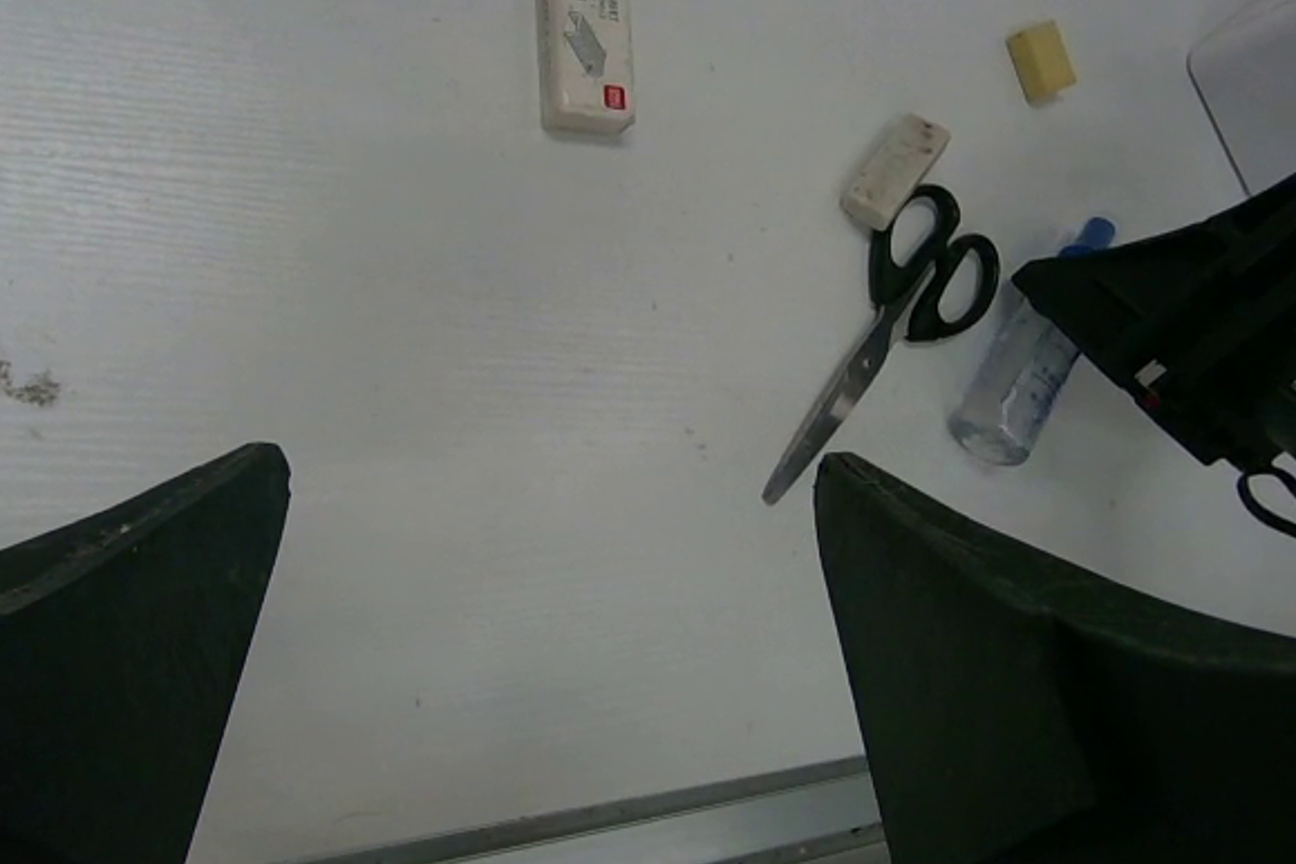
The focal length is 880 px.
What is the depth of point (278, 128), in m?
0.271
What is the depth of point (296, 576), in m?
0.263
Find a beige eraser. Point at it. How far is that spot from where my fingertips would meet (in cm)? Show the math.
Where the fingertips would meet: at (545, 465), depth ≈ 14.9 cm
Beige eraser: at (1041, 59), depth ≈ 40.0 cm
Ahead = object depth - fingertip depth = 40.0 - 14.9 = 25.1 cm
Right of the fingertips ≈ 22.0 cm
Down from the fingertips ≈ -15.8 cm
Distance = √(ahead² + right² + down²) = √(25.1² + 22.0² + (-15.8)²) = 36.9 cm
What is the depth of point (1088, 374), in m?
0.410
